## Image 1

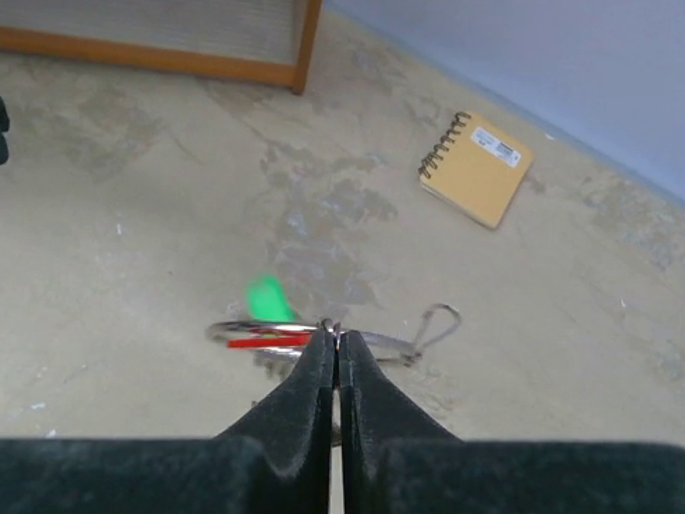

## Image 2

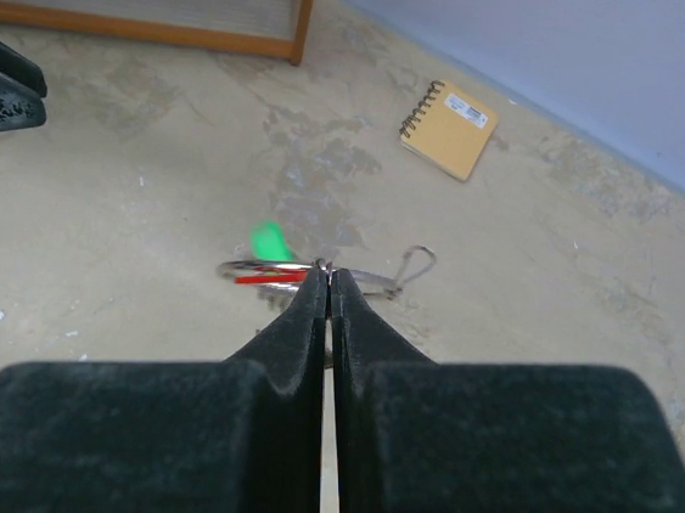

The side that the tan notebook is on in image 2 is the right.
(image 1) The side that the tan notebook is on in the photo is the right.
